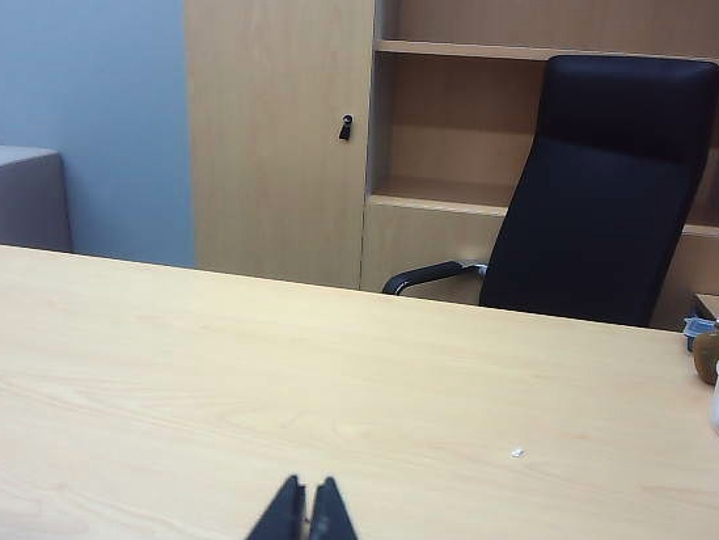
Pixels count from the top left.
(1) Report the depth value at point [423, 169]. Tell me briefly.
Solution: Somewhere near 206 cm.
(2) Tell me the distance from the viewpoint to point [377, 203]. Tell me briefly.
Solution: 169 cm.
(3) need distance point [96, 188] to point [377, 203]
Tell me briefly.
Solution: Best guess: 138 cm.
